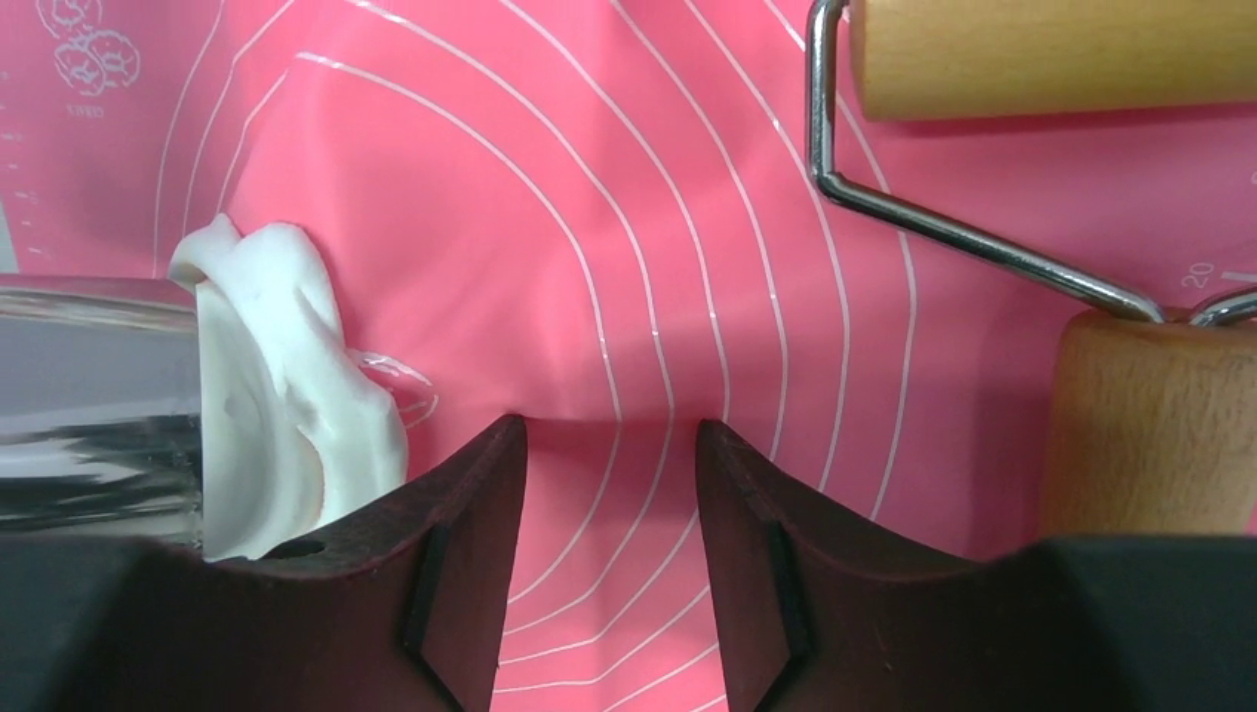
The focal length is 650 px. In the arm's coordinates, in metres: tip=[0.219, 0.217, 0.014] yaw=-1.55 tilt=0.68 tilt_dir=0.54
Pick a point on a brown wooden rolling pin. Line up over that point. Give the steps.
Brown wooden rolling pin: at (1149, 473)
Where the gripper would land: (610, 433)
Gap right in the image ~ 0.095 m
Gap up in the image ~ 0.015 m (measured parallel to the ground, though from here the point appears below the landing spot)
Image right, in the arm's axes = (cos(yaw), sin(yaw)) = (cos(-1.55), sin(-1.55)) = (0.021, -1.000)
Image up, in the arm's axes = (-sin(yaw), cos(yaw)) = (1.000, 0.021)
Move = gap right * image right + gap up * image up = 0.095 * (0.021, -1.000) + 0.015 * (1.000, 0.021) = (0.017, -0.095) m
Target = tip + move = (0.219, 0.217) + (0.017, -0.095) = (0.236, 0.122) m
Length of the move = sqrt(0.017**2 + (-0.095)**2) = 0.097 m
Lined up already (within 0.02 m)? 0.097 >= 0.02, so no
